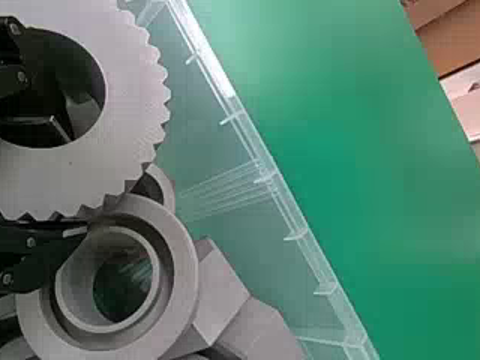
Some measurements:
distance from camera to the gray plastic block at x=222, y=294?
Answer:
23.5 cm
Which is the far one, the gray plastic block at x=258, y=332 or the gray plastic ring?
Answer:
the gray plastic block
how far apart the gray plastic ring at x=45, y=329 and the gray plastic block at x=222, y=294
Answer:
11.6 cm
